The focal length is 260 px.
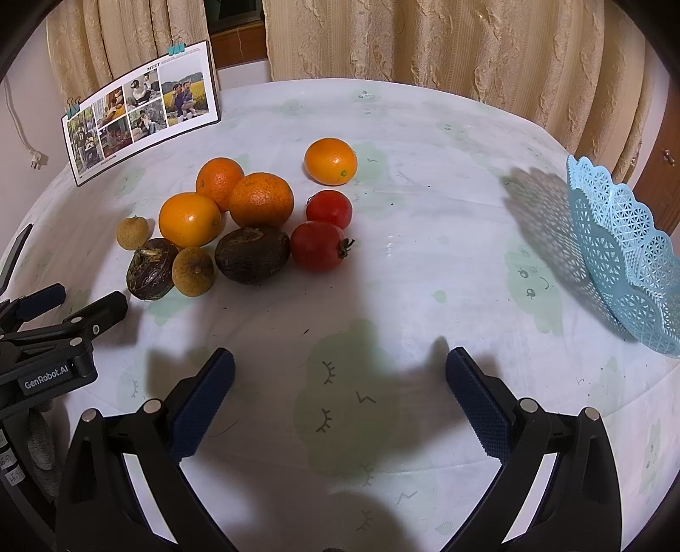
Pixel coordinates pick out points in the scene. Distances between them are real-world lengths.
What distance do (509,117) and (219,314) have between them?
51.8 centimetres

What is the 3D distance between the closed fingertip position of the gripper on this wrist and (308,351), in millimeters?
20

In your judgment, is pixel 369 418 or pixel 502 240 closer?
pixel 369 418

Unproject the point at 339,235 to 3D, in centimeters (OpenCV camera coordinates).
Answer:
(0.1, -2.2, 13.1)

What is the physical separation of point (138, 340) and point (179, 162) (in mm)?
215

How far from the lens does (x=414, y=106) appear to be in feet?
1.018

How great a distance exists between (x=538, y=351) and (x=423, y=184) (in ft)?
0.486

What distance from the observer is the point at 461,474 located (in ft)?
0.260

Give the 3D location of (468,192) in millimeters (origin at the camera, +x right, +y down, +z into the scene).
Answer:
(106, -70, 187)

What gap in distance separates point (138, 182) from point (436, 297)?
32.1cm

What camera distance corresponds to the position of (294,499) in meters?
0.077

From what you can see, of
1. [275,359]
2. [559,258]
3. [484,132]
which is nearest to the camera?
[275,359]

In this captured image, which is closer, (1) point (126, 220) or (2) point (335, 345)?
(2) point (335, 345)

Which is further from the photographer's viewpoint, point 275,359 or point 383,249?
point 383,249

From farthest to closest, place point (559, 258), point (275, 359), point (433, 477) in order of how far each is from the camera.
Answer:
1. point (559, 258)
2. point (275, 359)
3. point (433, 477)

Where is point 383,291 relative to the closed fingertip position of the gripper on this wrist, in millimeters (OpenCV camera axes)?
(22, -30, 5)

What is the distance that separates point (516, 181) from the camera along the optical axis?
0.668 ft

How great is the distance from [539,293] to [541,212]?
10.1 centimetres

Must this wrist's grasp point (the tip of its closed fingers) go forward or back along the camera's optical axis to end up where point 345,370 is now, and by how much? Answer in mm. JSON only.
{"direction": "back", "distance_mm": 18}

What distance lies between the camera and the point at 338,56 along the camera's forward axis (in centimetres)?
43.5

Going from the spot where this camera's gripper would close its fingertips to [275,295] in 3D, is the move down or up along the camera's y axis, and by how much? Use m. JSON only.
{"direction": "up", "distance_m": 0.028}

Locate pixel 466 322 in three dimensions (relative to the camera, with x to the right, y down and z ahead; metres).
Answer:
(0.066, 0.022, 0.122)

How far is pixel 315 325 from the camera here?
0.406 feet

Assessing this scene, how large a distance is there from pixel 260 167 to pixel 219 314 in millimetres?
144

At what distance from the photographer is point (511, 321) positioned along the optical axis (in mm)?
120

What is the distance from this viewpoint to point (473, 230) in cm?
16.1

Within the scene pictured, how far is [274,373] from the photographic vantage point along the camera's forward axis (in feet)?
0.362
